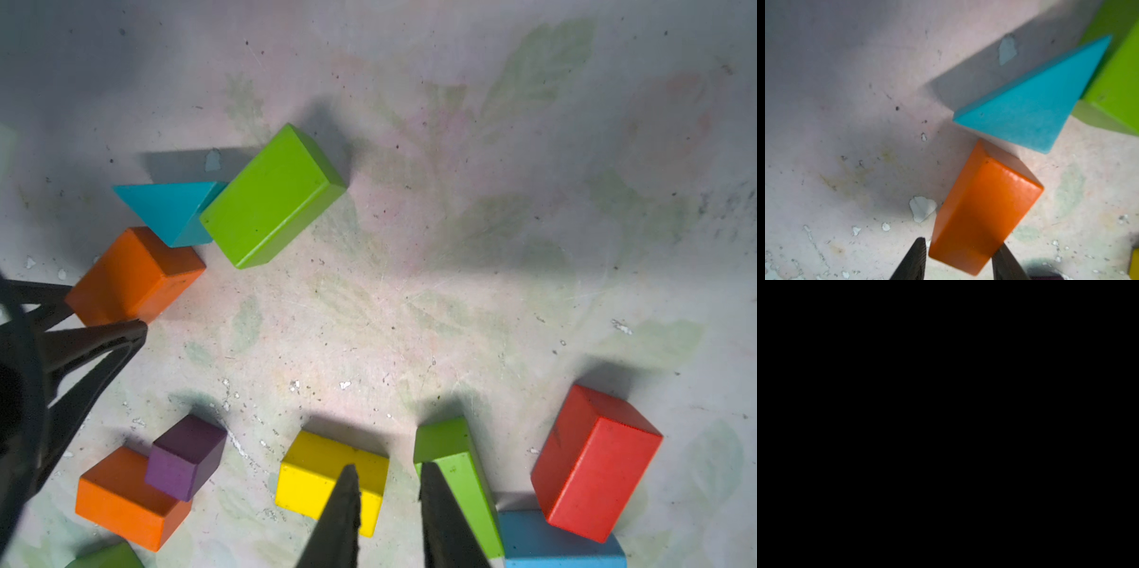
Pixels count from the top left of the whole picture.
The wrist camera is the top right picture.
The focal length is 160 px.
Could you tell me how far apart the orange brick at column 983, row 208 and pixel column 821, row 165 really are? A rough figure will do. Reply in plain English.
It's about 10 cm.
Need depth of the orange brick at column 983, row 208 from the camera. A rough figure will do. Reply in plain English.
It's 7 cm away.
What is the distance between the camera and pixel column 801, row 33? A rough figure will do. Reply in plain English.
It's about 8 cm away.
How far is pixel column 843, row 154 away from pixel column 893, row 246? A rough figure will do. Reply in plain English.
Best guess: 7 cm.
Give an estimate of the distance between pixel column 864, row 261 and pixel column 1006, row 62. A rough figure will do. Reply in plain English.
About 16 cm, straight-line.
